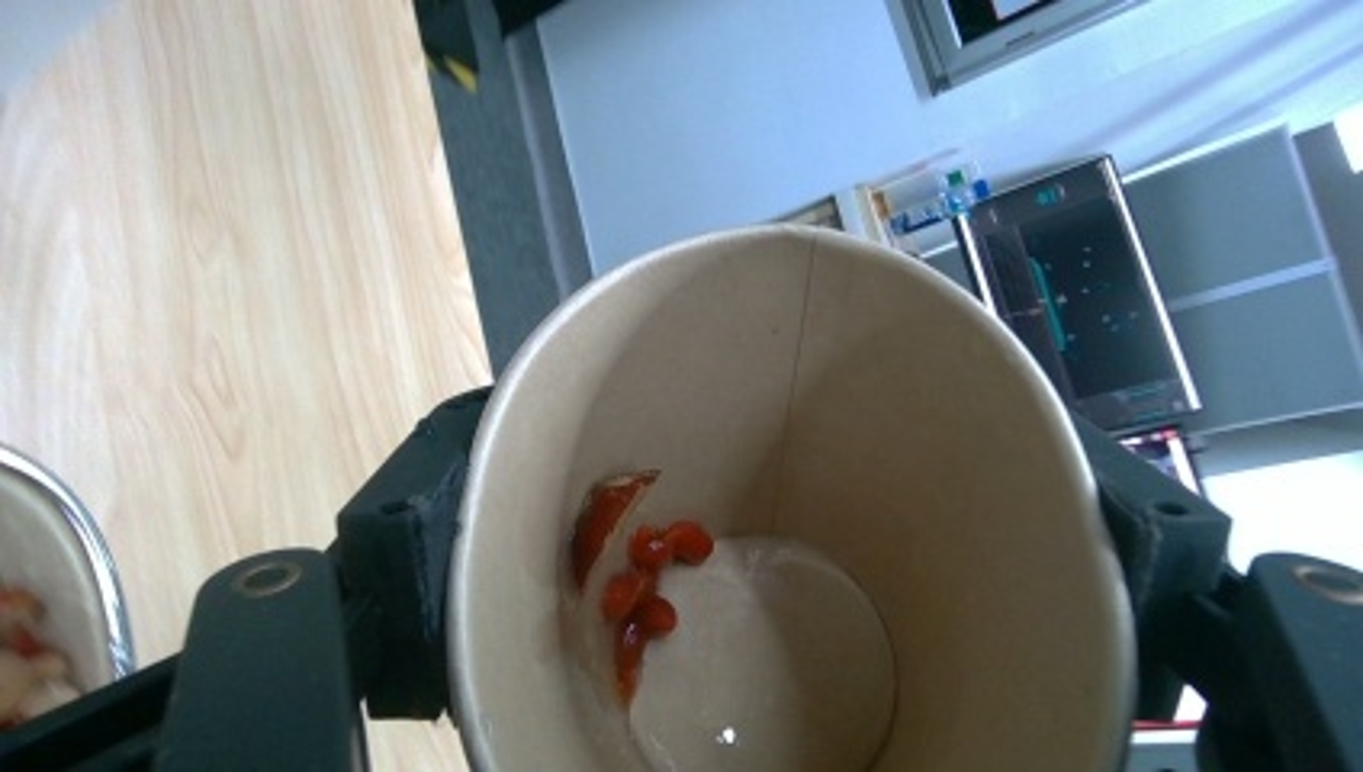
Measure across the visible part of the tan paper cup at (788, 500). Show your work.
Physical size ≈ 6.8 cm
Edges: (464, 500), (1094, 500)
Size in pixels = 1094 - 464 = 630 px
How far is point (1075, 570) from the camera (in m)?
0.074
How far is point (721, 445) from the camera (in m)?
0.115
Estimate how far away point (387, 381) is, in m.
0.417
